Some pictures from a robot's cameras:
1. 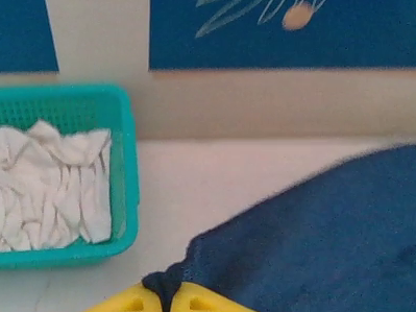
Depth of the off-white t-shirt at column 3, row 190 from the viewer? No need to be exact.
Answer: ~0.53 m.
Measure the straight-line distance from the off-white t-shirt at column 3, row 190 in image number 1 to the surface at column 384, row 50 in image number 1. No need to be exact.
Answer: ~0.56 m.
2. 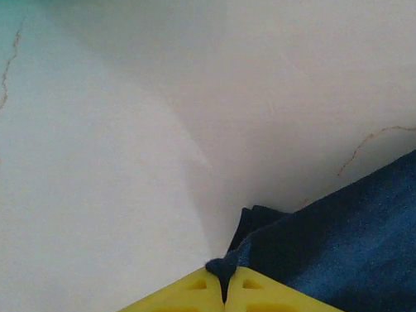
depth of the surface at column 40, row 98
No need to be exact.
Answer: ~0.20 m.
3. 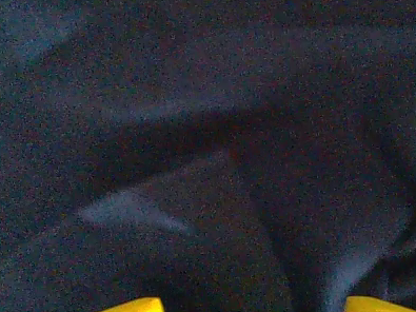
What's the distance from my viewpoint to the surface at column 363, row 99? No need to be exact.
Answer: ~0.13 m.
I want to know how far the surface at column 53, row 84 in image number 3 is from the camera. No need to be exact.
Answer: ~0.14 m.
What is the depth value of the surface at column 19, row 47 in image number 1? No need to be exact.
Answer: ~0.50 m.
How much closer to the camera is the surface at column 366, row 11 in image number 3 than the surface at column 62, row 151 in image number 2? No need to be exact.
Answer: 0.07 m.
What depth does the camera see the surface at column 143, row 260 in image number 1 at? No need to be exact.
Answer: ~0.53 m.
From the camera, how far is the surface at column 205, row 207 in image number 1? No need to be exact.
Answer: ~0.59 m.
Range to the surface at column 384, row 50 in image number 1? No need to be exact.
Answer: ~0.60 m.
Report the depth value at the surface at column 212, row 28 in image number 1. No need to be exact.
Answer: ~0.53 m.
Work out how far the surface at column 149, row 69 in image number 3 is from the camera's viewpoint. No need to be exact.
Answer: ~0.14 m.
